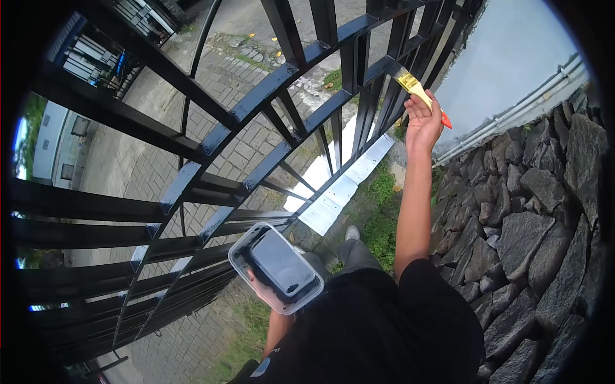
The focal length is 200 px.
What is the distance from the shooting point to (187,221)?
5.385 ft

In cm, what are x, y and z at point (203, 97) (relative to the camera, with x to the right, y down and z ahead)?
(-12.5, -11.4, 18.1)

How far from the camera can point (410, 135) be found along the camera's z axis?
1.200 ft

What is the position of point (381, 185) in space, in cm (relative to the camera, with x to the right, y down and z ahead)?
(50.5, -7.8, 138.5)

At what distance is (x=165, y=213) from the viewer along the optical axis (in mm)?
265

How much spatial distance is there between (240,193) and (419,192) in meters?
0.409

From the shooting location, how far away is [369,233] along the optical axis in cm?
138.2

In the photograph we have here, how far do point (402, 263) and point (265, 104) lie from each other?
15.68 inches

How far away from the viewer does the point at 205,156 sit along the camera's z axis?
10.18 inches

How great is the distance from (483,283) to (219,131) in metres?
0.763

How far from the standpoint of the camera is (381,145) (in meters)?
1.383

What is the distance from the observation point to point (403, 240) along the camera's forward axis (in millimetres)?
377

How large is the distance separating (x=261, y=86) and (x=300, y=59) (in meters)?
0.074

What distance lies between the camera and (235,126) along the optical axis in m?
0.258

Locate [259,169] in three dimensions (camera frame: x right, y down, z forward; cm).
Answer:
(-13.0, -6.4, 46.3)

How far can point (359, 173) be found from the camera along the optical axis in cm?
140.1

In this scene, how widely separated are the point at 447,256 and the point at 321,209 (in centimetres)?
91.3
